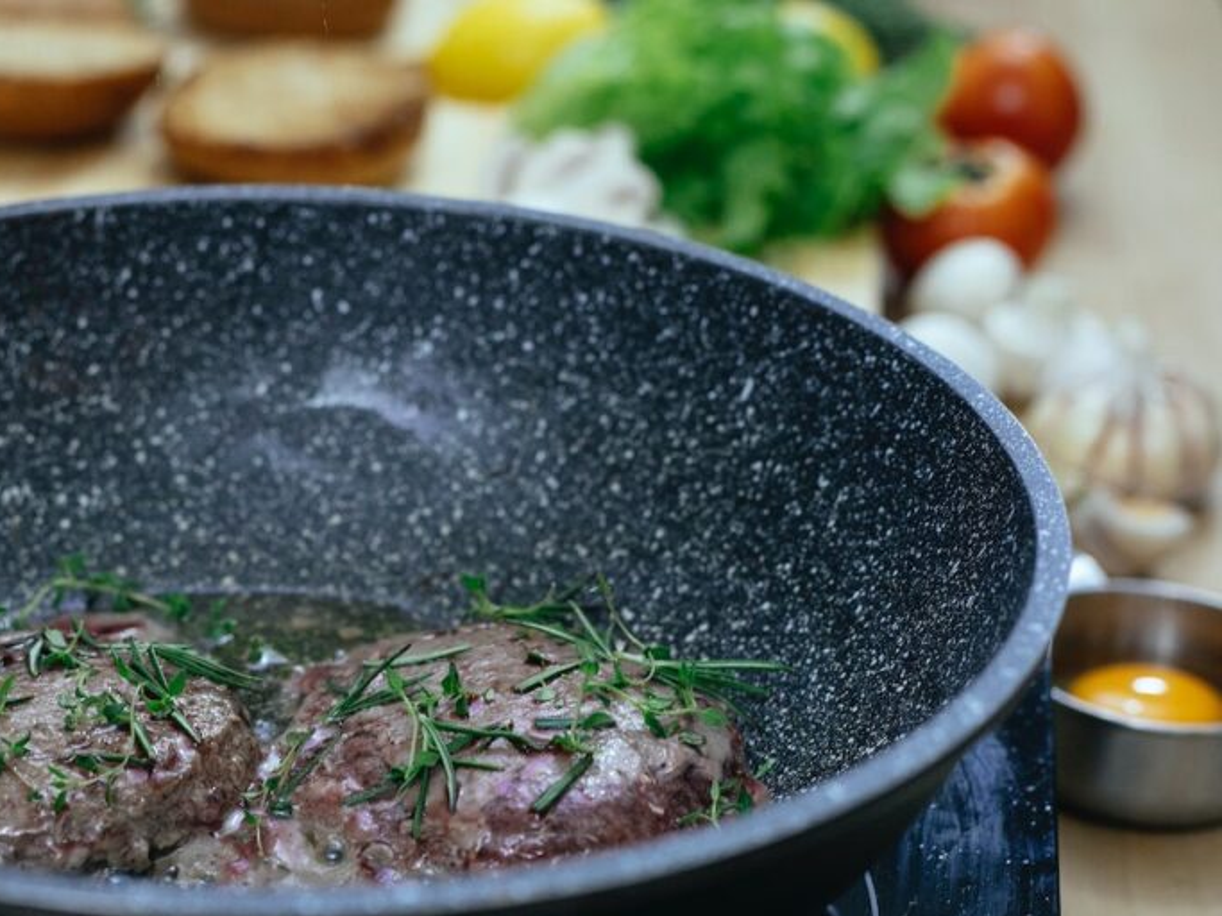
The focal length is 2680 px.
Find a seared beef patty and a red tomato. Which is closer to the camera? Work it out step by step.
Seared beef patty: pixel (492, 750), depth ≈ 55.7 cm
Red tomato: pixel (981, 208), depth ≈ 87.2 cm
Depths: 55.7 < 87.2
Closer: seared beef patty
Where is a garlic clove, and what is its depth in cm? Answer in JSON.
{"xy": [1129, 530], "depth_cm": 73.6}
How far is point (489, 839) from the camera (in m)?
0.55
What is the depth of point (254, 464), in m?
0.69
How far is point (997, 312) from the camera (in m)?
0.82
